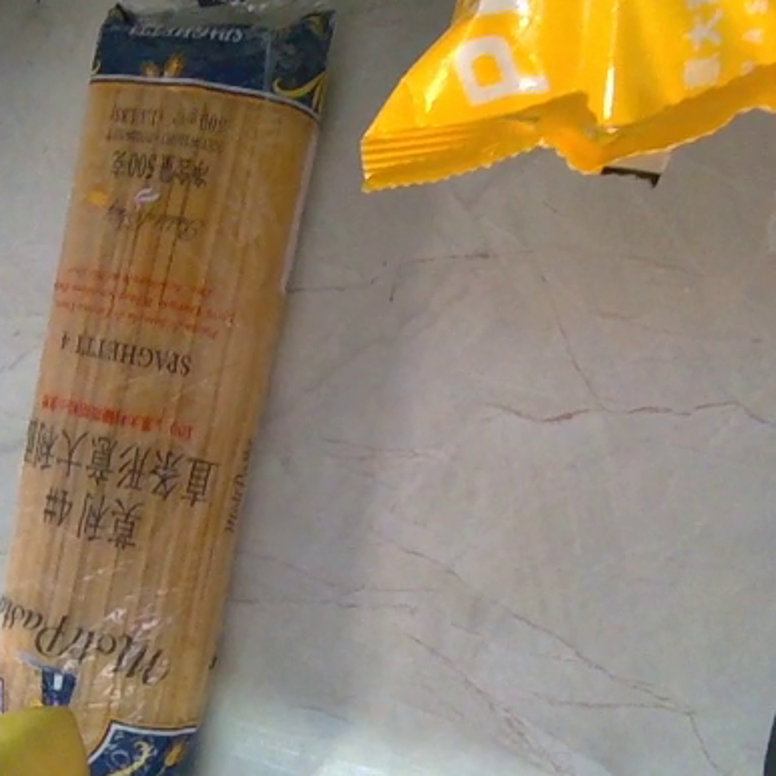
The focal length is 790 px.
### Of the long tan spaghetti pack at <207, 87> and the yellow pack at <604, 65>, how many sit further right in the photo than the yellow pack at <604, 65>: one or none?
none

### If the long tan spaghetti pack at <207, 87> got shoved toward the yellow pack at <604, 65>, would it move to the right from the camera's view?
yes

### Would the camera flash's light be weaker by the time it reached the yellow pack at <604, 65> than at the long tan spaghetti pack at <207, 87>?
no

### With one ping from a sonar on the camera, would it pick up the echo off the long tan spaghetti pack at <207, 87> before the one off the yellow pack at <604, 65>?
no

